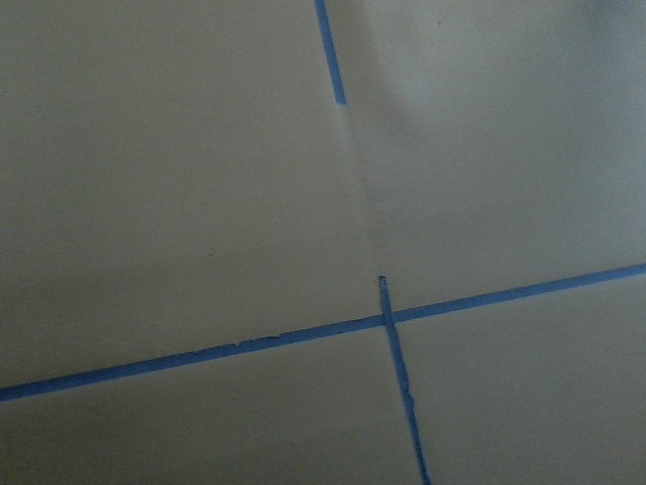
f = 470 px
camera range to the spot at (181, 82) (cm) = 43
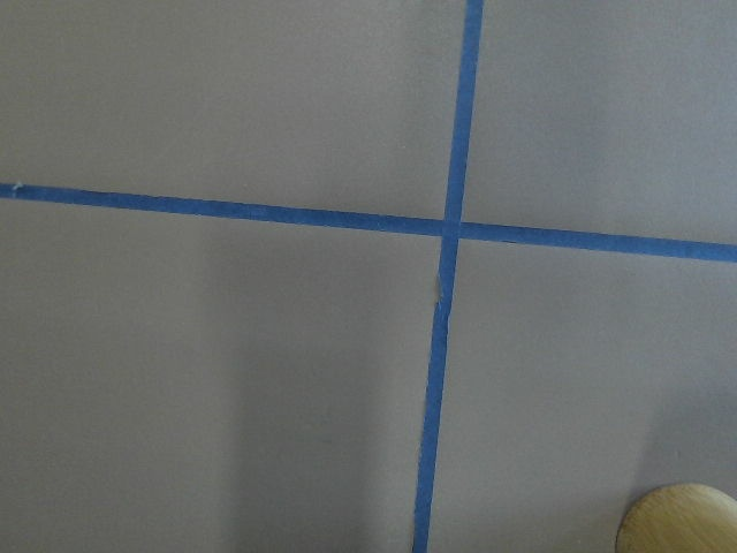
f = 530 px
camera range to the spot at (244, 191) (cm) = 34
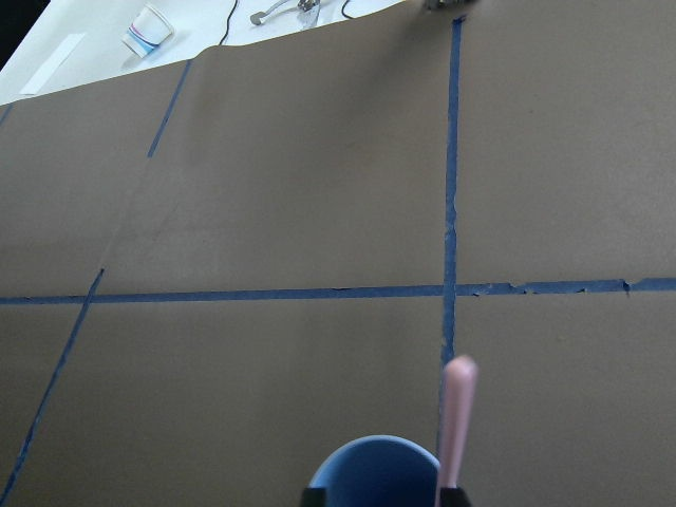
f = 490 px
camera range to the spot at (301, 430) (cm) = 38
